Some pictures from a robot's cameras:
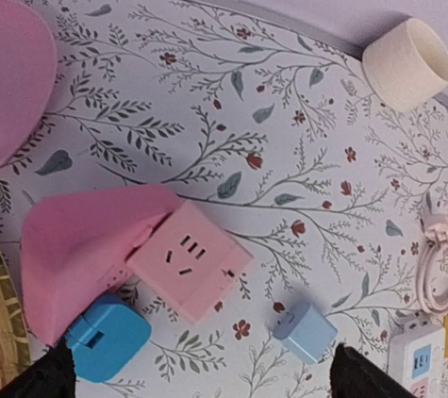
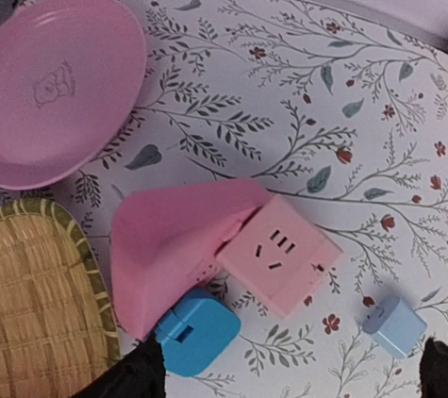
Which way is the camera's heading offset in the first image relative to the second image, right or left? right
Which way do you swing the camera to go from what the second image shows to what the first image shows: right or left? right
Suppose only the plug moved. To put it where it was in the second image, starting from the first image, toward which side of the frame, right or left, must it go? right
